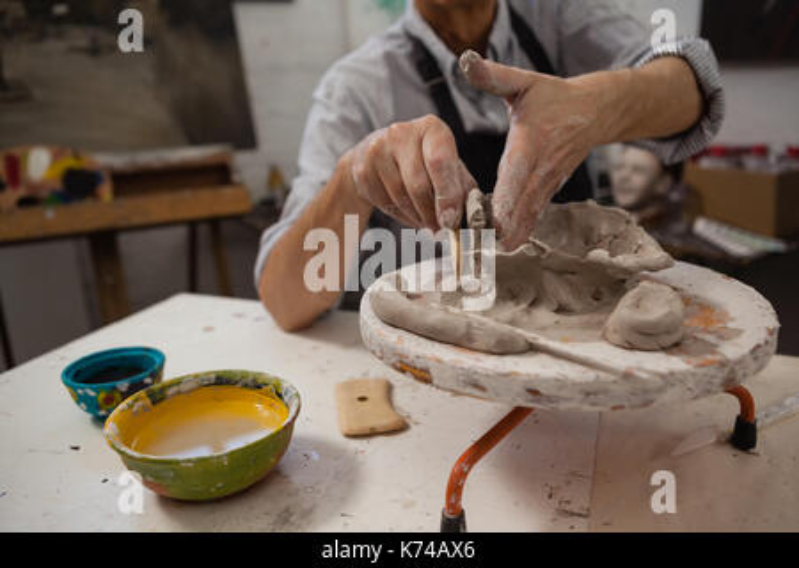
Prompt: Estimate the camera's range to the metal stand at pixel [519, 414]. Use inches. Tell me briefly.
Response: From the lens, the metal stand at pixel [519, 414] is about 20.8 in away.

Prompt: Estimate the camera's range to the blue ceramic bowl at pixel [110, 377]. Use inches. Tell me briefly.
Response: From the lens, the blue ceramic bowl at pixel [110, 377] is about 26.3 in away.

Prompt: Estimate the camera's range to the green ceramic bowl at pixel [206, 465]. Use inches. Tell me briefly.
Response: From the lens, the green ceramic bowl at pixel [206, 465] is about 19.9 in away.

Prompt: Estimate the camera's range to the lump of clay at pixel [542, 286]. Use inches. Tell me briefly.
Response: From the lens, the lump of clay at pixel [542, 286] is about 23.3 in away.

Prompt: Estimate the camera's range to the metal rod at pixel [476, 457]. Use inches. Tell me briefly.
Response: From the lens, the metal rod at pixel [476, 457] is about 19.7 in away.

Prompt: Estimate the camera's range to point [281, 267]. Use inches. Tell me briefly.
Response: From the lens, point [281, 267] is about 31.4 in away.

